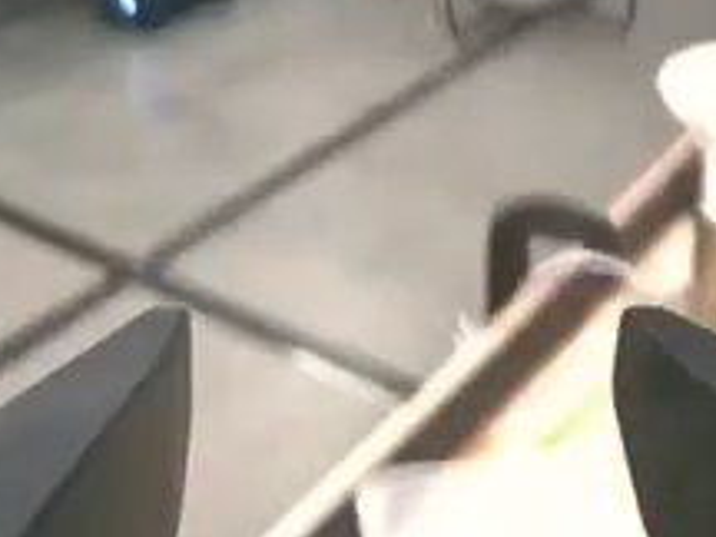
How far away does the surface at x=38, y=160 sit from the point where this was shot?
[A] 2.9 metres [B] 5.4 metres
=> A
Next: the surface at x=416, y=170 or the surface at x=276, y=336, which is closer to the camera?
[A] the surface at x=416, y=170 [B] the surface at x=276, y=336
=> B
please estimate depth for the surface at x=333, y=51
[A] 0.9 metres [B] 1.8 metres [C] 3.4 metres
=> C
